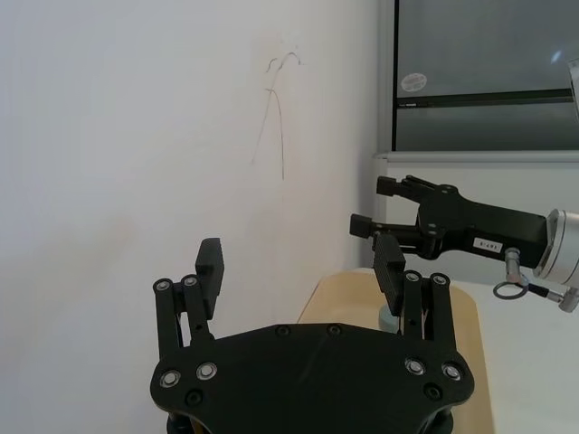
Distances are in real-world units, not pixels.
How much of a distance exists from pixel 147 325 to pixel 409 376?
0.214 metres

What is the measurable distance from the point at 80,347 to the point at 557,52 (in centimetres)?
144.8

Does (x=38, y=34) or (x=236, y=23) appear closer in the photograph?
(x=38, y=34)

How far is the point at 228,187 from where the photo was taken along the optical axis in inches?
14.05

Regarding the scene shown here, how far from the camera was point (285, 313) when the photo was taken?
520 millimetres

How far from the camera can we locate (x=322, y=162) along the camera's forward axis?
627 millimetres

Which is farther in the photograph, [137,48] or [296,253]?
[296,253]

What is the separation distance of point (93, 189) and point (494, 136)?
135.6 cm

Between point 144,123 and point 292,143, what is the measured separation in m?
0.273

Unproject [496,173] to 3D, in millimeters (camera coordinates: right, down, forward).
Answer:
(487, -106, 828)

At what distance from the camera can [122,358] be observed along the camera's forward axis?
0.241 metres

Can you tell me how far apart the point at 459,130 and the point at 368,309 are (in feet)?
3.003

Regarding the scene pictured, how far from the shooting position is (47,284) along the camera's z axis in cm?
19.2

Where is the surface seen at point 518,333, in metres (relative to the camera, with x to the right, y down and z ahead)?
(0.428, 0.214, 0.656)

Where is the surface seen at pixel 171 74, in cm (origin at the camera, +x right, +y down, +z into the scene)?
(-9.0, -11.0, 27.1)

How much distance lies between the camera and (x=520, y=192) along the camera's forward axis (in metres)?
0.820

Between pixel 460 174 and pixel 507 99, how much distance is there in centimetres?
56.1

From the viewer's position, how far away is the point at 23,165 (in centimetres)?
17.8

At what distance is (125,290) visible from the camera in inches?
9.57

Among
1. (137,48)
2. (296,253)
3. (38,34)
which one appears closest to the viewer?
(38,34)

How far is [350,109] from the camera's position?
790 mm

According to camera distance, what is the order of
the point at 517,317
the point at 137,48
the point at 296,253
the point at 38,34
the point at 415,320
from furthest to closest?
1. the point at 517,317
2. the point at 296,253
3. the point at 137,48
4. the point at 38,34
5. the point at 415,320

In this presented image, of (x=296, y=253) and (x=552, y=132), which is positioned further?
(x=552, y=132)
